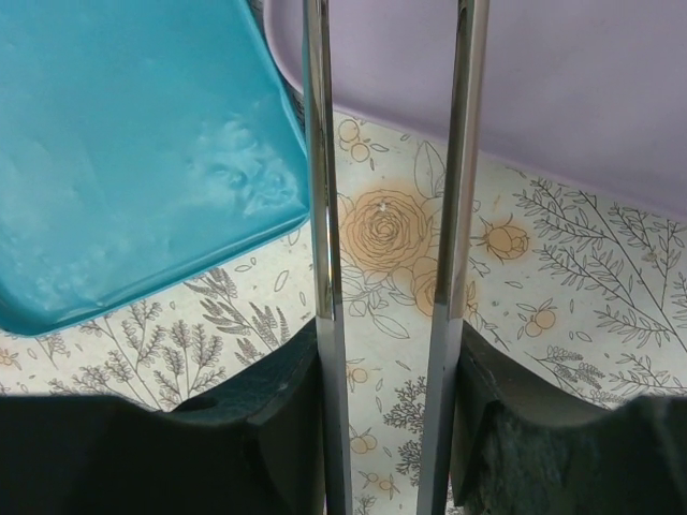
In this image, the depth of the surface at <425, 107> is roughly 19.5 centimetres.
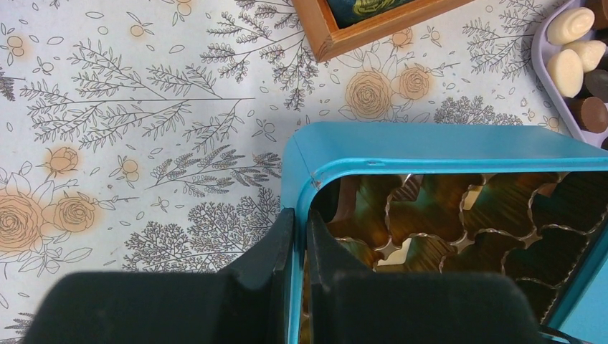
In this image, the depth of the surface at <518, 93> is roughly 27.0 centimetres.
